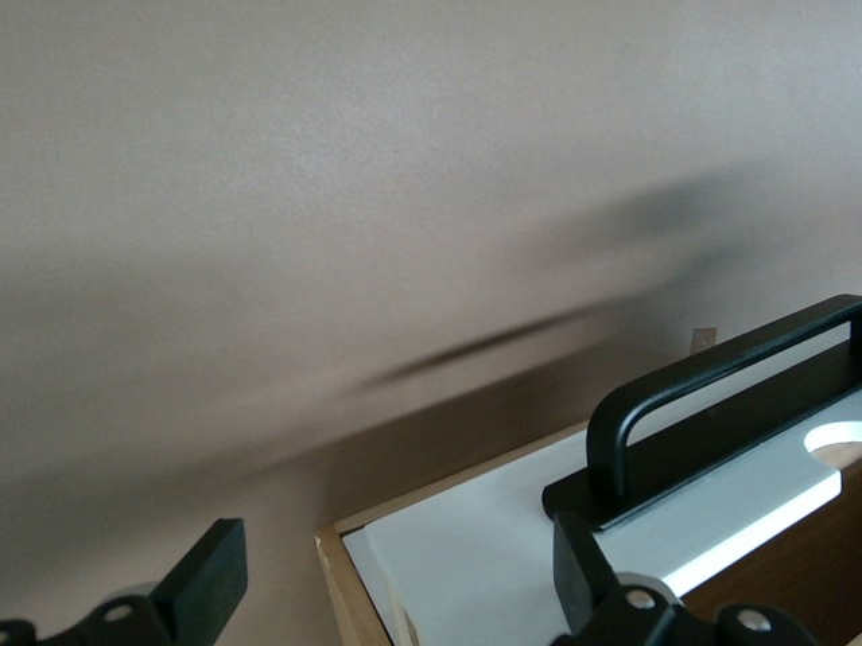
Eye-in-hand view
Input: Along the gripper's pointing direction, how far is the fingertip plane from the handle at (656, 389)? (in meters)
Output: roughly 0.058 m
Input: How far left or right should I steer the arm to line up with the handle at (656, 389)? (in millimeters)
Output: right by 104 mm
